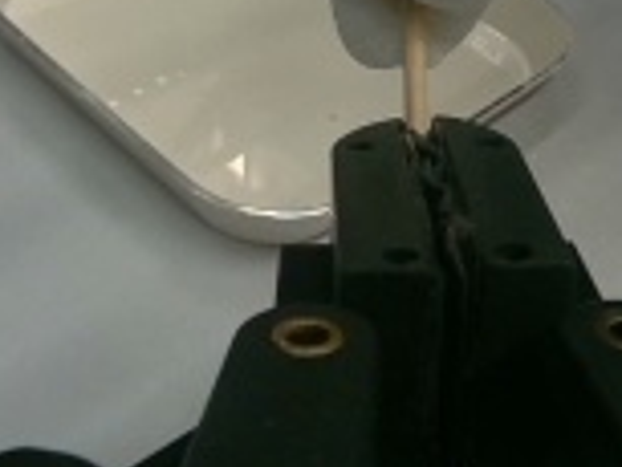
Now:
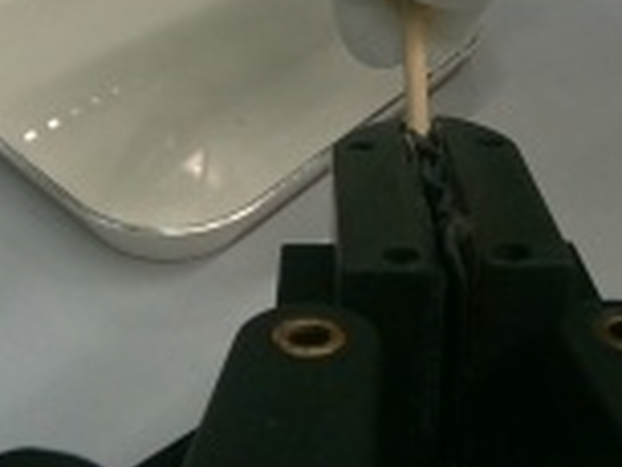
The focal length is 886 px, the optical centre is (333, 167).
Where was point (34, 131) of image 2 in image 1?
[140, 111]
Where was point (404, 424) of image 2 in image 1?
on the gripper
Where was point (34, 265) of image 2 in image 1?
[140, 238]
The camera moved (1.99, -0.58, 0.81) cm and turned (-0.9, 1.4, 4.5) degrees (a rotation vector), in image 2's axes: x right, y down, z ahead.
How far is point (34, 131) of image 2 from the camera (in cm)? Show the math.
In image 1: (140, 111)
Lens distortion: small
Without the rotation = (140, 111) rotated by (0.9, -1.4, -4.5) degrees = (113, 113)
Shift in x = 113 - 34 = 79 px
Pixels from centre = 113 - 333 = -220 px
Depth = (focal length * move right - pixels from centre * move ahead) / shift = (886 * 1.99 - (-220) * 0.81) / 79 = (1763.14 - (-178.2)) / 79 = 1941.34 / 79 = 24.6 cm
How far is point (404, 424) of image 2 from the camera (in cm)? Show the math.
In image 1: it moves with the camera, so can't triangulate
Depth by eye ~ 7.9 cm
